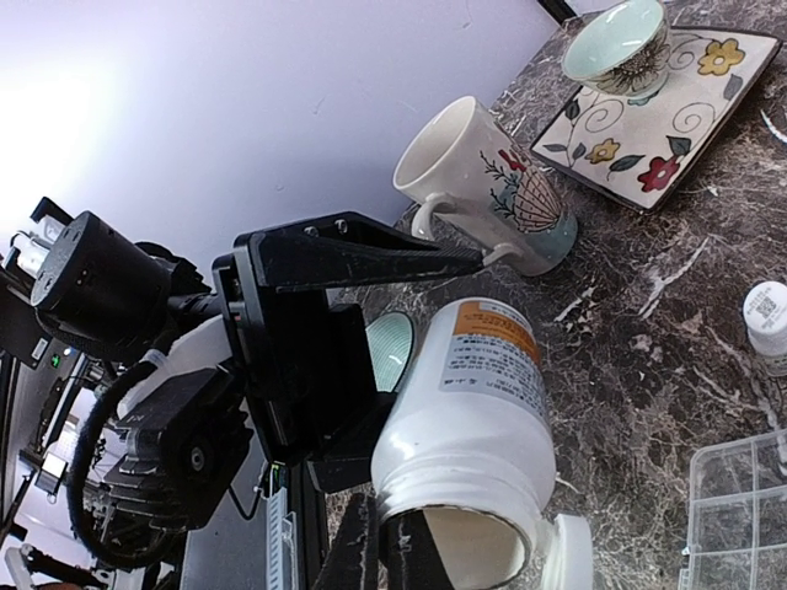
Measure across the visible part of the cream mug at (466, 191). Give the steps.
True size ≈ 15.4 cm
Endpoints: (417, 136), (540, 273)
Apparent size = sqrt((540 - 417)^2 + (273 - 136)^2) = 184 px
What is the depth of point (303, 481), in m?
0.47
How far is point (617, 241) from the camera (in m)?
0.28
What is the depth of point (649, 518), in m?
0.17
